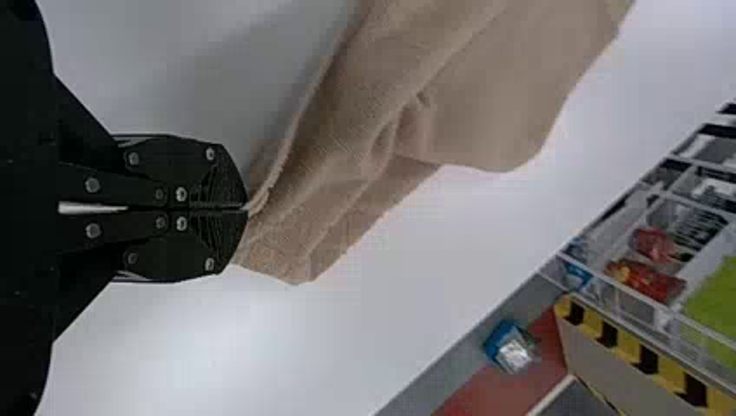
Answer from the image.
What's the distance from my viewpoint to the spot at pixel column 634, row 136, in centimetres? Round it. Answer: Estimated at 48 cm.
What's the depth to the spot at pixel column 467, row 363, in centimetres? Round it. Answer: The spot at pixel column 467, row 363 sits about 196 cm away.
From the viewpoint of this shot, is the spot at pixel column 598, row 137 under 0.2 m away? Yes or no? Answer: no
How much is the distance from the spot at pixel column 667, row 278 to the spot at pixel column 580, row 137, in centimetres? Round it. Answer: Around 135 cm, point to point.
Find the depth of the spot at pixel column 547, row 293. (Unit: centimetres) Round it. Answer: Depth: 207 cm.
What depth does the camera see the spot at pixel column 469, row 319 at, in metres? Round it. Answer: The spot at pixel column 469, row 319 sits about 0.45 m away.
